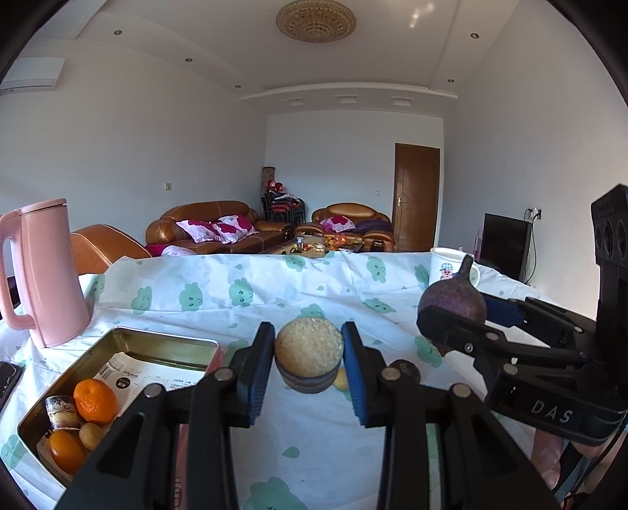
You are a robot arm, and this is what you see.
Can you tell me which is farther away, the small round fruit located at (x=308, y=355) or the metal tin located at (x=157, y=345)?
the metal tin
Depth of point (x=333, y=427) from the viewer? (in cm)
That's 17.6 cm.
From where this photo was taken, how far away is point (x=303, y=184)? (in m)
It's about 4.491 m away.
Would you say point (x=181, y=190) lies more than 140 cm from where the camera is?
Yes
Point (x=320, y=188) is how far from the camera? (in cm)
Around 442.0 cm.
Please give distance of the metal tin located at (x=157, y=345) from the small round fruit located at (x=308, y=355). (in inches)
They're about 8.4 in apart.
